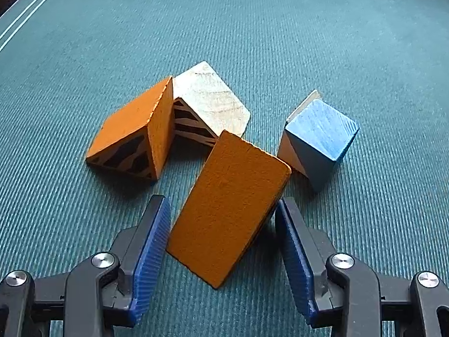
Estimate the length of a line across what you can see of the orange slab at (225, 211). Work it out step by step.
True span ≈ 3.0 cm
Edge pixels: (190, 192), (258, 229)
Apparent span = √((258 - 190)² + (229 - 192)²) = 77 px
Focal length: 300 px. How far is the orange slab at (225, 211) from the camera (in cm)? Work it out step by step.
Distance = focal length × true span / apparent span = 300 × 3.0 / 77 = 11.7 cm
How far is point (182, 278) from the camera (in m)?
0.112
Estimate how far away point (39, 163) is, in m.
0.142
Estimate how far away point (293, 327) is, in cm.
9.9
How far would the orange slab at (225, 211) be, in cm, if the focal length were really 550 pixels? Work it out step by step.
Distance = focal length × true span / apparent span = 550 × 3.0 / 77 = 21.4 cm
